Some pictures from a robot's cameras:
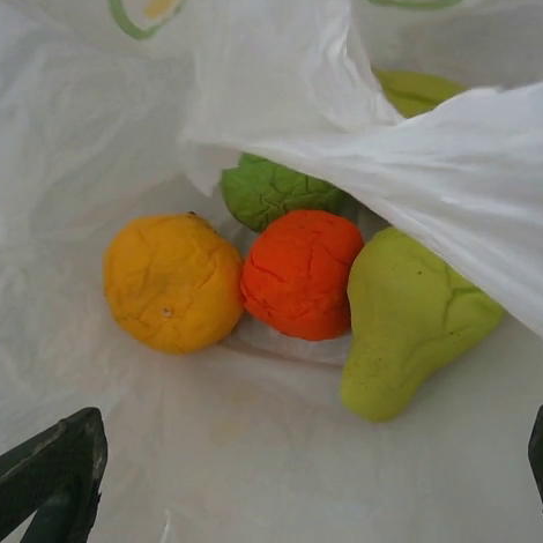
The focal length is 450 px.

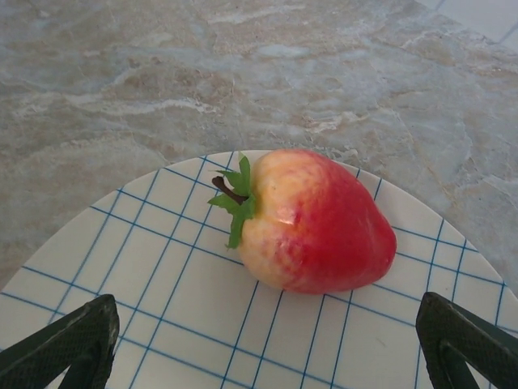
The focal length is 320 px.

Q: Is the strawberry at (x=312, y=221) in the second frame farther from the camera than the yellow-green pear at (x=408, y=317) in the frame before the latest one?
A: No
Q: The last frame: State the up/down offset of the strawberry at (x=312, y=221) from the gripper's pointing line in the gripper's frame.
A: Up: 0.016 m
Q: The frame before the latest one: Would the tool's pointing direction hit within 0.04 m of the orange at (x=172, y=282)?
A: No
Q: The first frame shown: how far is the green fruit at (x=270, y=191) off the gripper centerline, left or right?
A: Left: 0.024 m
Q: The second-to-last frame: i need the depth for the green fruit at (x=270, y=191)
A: Around 0.231 m
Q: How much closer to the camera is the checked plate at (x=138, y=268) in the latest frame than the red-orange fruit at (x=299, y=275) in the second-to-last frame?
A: 0.052 m
